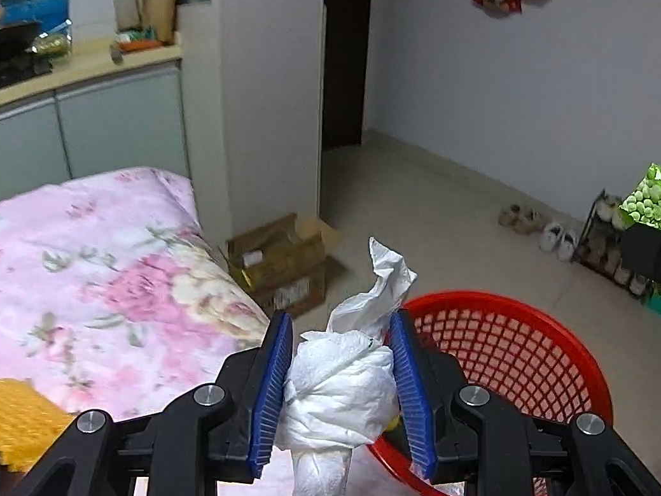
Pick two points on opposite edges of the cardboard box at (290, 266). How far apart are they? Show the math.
Real size: about 28.7 cm
Edges: (271, 222), (308, 309)
Apparent size = sqrt((308 - 271)^2 + (309 - 222)^2) = 95 px
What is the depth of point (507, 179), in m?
1.888
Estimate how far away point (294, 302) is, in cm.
115.3
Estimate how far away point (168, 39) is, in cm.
97.9
